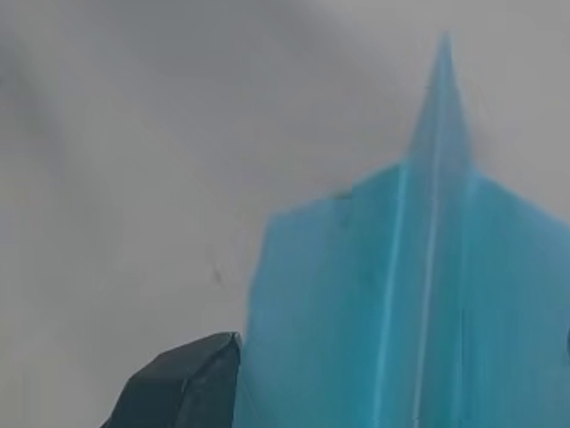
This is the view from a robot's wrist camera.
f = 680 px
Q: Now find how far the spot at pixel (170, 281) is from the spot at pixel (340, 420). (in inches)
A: Roughly 2.1 inches
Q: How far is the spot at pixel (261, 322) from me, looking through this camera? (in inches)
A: Roughly 4.9 inches
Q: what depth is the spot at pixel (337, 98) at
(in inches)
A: Roughly 7.2 inches
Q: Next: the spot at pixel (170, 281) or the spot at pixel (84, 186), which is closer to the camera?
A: The spot at pixel (170, 281)
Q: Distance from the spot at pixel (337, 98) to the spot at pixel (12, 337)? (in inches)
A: Roughly 3.9 inches
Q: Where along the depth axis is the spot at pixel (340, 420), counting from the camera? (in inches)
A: Roughly 4.2 inches
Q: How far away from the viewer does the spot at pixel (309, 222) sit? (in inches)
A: Roughly 5.7 inches
